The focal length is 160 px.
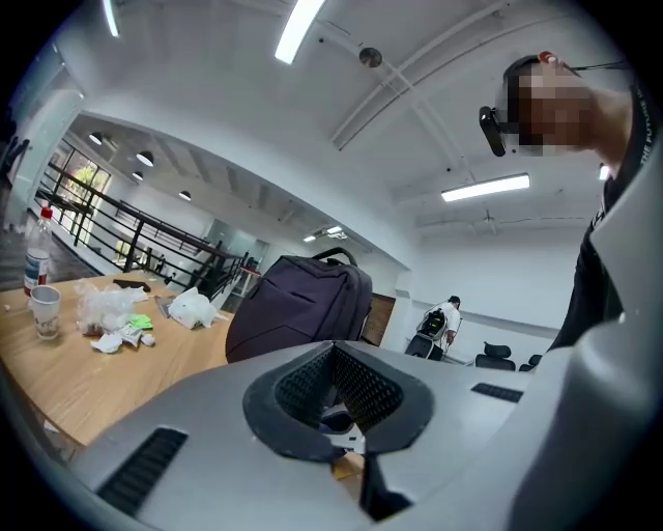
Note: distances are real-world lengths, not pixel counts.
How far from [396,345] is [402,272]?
1.792 meters

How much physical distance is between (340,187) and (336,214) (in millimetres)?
525

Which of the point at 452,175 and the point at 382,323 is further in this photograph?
the point at 382,323

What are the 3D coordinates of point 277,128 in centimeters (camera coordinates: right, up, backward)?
(-90.6, 221.0, -198.9)

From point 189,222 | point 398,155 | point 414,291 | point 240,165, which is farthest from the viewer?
point 189,222

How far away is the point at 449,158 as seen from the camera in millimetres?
1808

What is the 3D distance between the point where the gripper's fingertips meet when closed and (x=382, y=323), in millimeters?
4290

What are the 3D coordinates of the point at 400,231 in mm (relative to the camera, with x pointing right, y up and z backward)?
(1506, 727, -3311)

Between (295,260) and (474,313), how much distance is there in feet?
10.889

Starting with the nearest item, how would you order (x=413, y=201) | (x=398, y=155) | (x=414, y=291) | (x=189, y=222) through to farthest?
(x=398, y=155), (x=413, y=201), (x=414, y=291), (x=189, y=222)

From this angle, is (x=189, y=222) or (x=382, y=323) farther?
(x=189, y=222)

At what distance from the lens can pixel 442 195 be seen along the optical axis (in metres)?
1.923

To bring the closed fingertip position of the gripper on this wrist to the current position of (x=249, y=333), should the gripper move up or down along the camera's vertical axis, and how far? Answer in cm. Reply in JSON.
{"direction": "down", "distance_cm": 9.6}

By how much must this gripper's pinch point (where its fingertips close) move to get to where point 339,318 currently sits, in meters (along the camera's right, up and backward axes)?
(0.004, -0.052, -0.183)

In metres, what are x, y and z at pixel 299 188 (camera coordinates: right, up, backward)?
(-0.512, 1.177, -2.260)

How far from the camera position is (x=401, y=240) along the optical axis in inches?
131.35

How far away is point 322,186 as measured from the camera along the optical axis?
244.7 cm

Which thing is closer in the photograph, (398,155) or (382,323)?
(398,155)

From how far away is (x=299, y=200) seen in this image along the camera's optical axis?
2.338m

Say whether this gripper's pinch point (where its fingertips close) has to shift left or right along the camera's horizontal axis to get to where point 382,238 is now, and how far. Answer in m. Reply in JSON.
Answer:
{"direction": "right", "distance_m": 0.998}

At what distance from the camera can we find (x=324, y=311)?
0.953ft

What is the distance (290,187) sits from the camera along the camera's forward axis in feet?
7.186

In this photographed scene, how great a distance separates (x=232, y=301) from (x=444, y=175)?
4.838 meters

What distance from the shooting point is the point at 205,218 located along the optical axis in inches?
199.97

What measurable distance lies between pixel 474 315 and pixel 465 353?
0.693 m

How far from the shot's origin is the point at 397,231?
128.57 inches

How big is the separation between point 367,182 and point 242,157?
2222 millimetres
